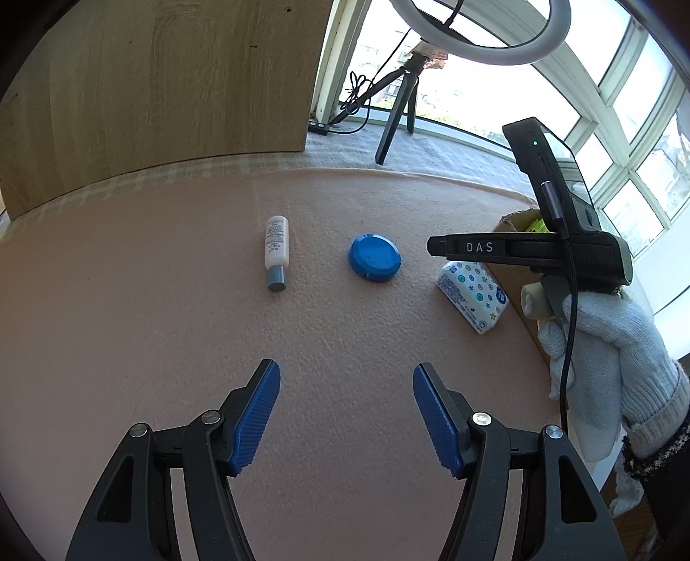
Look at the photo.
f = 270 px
How much farther than point 559,292 is point 186,312 from the camera in cm? Answer in JSON.
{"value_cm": 5.4}
distance camera point 493,414
In cm, please. Answer in JSON.
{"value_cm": 20.5}
I need the actual distance from point 127,250 to point 493,414, not the on-screen one. In cm, please. Answer in JSON.
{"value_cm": 38.9}
Tell me the distance between point 186,312 and point 152,291. In cm, please. Answer in JSON.
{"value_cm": 4.3}
Estimate the camera's range to point 127,250. In cm, please. Answer in JSON.
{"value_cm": 19.3}
What depth would a depth sensor at the camera report for point 248,259 in cm? Answer in JSON.
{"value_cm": 22.4}
